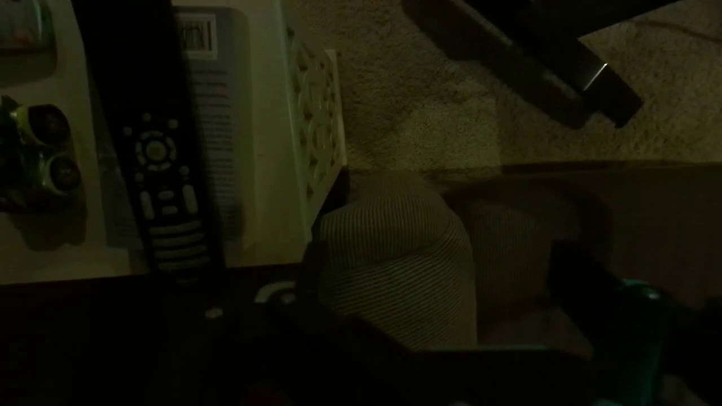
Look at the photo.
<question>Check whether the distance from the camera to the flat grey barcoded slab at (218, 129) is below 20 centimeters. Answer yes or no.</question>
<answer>No</answer>
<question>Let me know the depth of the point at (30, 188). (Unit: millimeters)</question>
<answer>301 millimeters</answer>
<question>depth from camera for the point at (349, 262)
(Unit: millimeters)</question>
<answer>465 millimeters</answer>
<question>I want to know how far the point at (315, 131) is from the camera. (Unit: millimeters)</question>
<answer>555 millimeters</answer>
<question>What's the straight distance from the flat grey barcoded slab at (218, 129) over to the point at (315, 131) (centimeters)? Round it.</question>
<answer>27 centimeters</answer>
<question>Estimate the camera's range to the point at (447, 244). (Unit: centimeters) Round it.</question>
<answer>55 centimeters</answer>
